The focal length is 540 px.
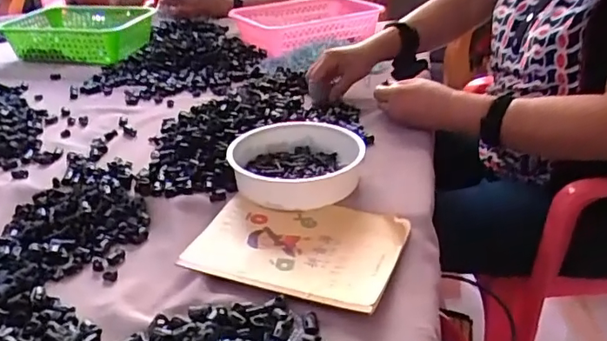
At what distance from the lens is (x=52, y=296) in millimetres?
521

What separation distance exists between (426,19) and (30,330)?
82.4 centimetres

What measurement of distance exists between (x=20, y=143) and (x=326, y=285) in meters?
0.527

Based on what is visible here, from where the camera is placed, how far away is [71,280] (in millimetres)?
551

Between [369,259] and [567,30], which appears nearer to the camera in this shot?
[369,259]

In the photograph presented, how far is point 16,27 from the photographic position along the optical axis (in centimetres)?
108.6

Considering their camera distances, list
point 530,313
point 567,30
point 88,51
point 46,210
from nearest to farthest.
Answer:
point 46,210 → point 567,30 → point 530,313 → point 88,51

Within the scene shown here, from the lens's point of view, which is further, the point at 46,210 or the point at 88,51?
the point at 88,51

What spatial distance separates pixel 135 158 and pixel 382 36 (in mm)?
471

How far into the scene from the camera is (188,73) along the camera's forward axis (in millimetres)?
1026

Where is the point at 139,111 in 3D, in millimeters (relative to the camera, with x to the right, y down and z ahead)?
(-271, -97, 892)

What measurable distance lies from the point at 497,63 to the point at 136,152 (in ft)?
1.985

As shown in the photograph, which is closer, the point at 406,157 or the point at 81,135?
the point at 406,157

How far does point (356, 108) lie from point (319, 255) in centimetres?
36.3

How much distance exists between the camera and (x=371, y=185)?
66.7cm

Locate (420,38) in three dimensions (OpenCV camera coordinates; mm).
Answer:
(218, -245, 1004)

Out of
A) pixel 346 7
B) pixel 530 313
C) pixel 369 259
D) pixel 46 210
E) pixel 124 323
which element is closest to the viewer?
pixel 124 323

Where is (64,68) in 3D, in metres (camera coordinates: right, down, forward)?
(-0.486, -0.208, 1.099)

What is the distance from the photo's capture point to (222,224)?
1.961ft

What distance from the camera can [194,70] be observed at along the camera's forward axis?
1027 millimetres

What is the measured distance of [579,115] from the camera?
2.179 ft

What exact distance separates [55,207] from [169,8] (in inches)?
34.52

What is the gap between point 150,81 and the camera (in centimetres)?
99.2
